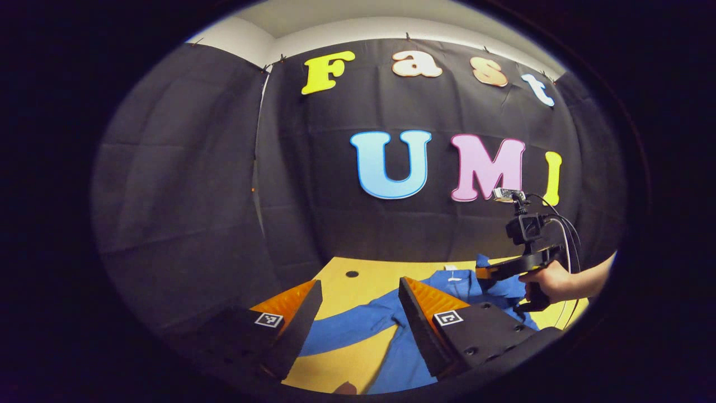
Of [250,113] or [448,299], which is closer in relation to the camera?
[448,299]

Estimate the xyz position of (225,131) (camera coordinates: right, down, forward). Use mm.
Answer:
(-638, -407, 612)

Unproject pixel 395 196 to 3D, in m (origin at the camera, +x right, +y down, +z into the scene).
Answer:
(0.155, -0.046, 0.724)

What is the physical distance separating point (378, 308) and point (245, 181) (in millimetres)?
829

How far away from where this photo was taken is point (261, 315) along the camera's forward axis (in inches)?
2.68

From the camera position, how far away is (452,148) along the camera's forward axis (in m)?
0.620

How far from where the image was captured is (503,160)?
1.803ft

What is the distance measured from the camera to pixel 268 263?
2.634 ft

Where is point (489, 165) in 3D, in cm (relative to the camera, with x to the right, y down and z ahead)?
(54.1, -19.3, 57.7)

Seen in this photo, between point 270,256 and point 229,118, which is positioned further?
point 270,256

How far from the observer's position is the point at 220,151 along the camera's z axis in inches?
23.98

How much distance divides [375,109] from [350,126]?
0.134 metres

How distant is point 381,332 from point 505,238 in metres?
0.671

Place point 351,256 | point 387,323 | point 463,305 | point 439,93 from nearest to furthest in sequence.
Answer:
point 463,305 → point 387,323 → point 439,93 → point 351,256

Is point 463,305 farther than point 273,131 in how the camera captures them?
No

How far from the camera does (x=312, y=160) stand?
2.473 ft

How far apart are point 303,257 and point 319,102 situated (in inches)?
34.23

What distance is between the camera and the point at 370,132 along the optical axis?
2.210 ft

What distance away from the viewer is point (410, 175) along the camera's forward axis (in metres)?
0.689

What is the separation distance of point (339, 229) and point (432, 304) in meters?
0.737

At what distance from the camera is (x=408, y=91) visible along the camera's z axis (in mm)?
589

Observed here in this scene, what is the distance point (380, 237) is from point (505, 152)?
0.721m

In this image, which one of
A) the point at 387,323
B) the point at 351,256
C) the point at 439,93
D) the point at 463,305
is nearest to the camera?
the point at 463,305
